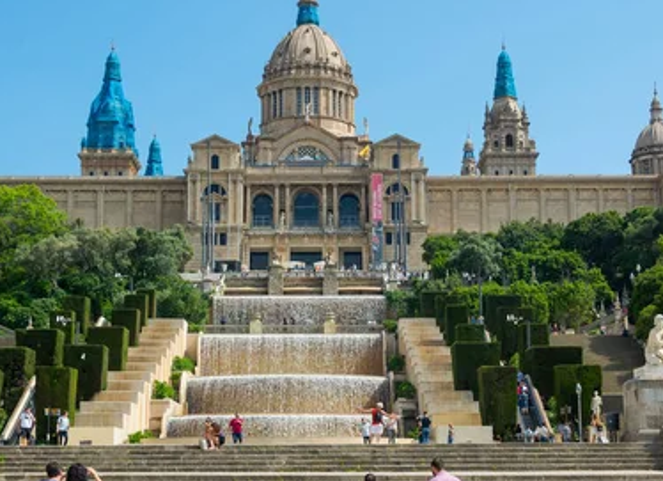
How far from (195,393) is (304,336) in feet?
20.5

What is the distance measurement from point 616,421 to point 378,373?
13817 millimetres

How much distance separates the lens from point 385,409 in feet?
138

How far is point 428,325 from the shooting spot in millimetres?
50572

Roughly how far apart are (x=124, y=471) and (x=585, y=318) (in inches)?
1796

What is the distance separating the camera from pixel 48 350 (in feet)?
125

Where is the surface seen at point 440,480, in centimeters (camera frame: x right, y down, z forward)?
(129, 283, 1431)

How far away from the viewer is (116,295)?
70.2 m

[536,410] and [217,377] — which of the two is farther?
[217,377]

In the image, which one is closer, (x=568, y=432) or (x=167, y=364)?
(x=568, y=432)

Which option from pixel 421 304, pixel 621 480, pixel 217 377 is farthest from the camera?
pixel 421 304

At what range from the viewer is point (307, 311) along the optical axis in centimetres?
6287

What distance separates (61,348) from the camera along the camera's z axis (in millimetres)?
38416

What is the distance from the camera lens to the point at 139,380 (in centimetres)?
3946

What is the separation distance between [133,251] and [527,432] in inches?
1768

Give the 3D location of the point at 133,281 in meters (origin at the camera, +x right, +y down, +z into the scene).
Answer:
(-11.92, 2.46, 72.79)

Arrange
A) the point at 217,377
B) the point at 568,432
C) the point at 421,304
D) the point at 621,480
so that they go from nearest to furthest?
1. the point at 621,480
2. the point at 568,432
3. the point at 217,377
4. the point at 421,304

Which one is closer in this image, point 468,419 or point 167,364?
point 468,419

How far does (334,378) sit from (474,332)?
5169mm

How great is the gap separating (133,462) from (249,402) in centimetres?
1578

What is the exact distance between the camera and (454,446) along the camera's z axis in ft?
89.9

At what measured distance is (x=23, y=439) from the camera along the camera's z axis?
103 feet

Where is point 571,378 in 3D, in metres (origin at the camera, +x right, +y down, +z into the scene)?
(6.82, 3.93, 34.60)
